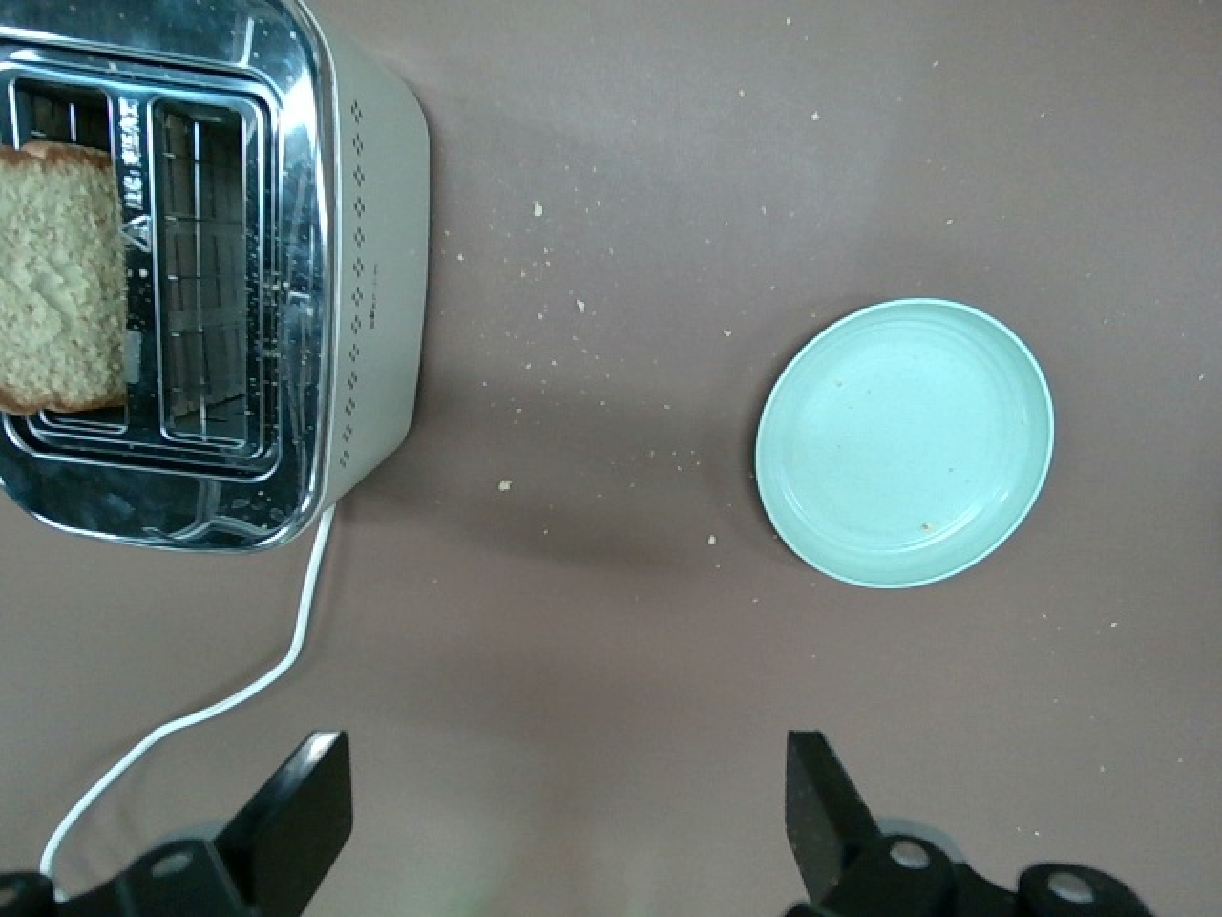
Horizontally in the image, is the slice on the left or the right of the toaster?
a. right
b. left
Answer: b.
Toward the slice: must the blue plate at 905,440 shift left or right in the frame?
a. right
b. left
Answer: b.
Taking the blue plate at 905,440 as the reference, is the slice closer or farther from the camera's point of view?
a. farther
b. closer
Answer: b.
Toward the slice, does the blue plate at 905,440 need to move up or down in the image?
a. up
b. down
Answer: a.
